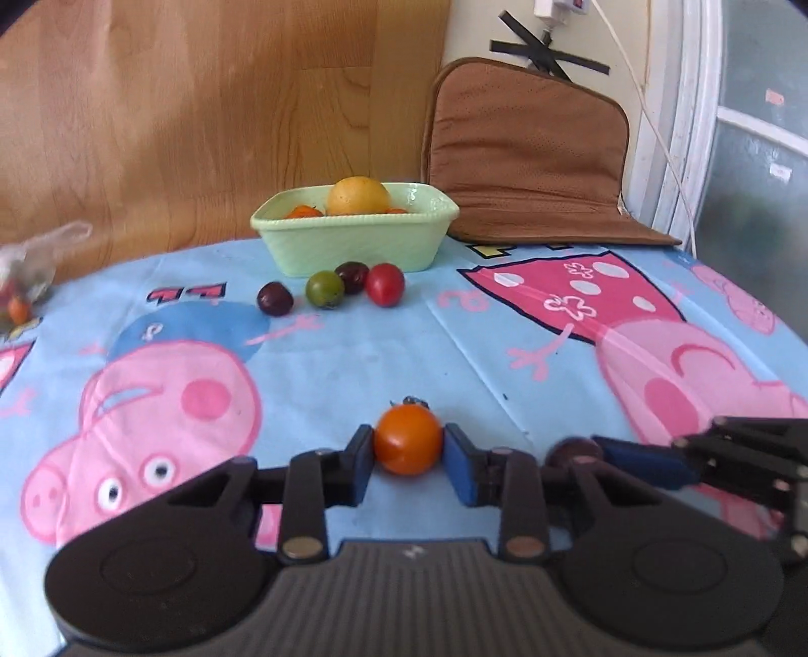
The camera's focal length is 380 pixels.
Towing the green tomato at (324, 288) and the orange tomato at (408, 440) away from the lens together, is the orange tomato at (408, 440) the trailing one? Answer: yes
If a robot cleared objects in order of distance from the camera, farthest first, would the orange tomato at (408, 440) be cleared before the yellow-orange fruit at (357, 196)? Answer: no
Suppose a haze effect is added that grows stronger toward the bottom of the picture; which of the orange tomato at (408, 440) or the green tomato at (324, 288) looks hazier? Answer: the orange tomato
